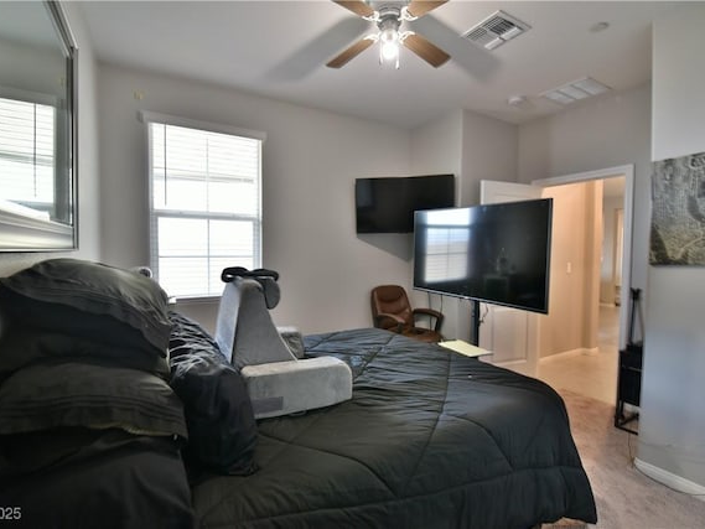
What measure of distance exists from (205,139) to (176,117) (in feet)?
0.93

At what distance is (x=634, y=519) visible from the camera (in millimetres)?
1891

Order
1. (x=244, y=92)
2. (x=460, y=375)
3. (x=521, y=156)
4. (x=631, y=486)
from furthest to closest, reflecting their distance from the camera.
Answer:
(x=521, y=156) → (x=244, y=92) → (x=631, y=486) → (x=460, y=375)

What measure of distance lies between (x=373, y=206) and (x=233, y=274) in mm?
2776

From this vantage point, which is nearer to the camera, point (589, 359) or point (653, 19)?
point (653, 19)

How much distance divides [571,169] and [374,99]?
2190 millimetres

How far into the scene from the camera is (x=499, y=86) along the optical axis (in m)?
3.30

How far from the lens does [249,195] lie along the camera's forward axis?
140 inches

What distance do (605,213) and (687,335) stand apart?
308 inches

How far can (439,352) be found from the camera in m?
2.22

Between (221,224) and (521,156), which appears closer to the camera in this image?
(221,224)

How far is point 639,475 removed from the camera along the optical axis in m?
2.32

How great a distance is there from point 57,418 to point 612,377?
4.93 meters

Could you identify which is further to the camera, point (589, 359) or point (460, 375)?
point (589, 359)

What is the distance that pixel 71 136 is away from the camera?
5.77ft

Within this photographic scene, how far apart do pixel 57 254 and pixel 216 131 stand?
2161mm

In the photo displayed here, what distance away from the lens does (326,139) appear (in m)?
3.98

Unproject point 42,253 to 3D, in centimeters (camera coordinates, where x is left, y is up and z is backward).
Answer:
(111, 4, -127)

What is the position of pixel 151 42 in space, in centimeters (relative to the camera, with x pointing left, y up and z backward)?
(148, 163, -262)

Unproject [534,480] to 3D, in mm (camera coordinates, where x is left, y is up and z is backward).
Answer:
(-698, -828, -1386)

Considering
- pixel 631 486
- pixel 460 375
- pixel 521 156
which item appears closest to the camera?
pixel 460 375

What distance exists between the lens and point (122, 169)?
300cm

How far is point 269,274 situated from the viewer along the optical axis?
1577 millimetres
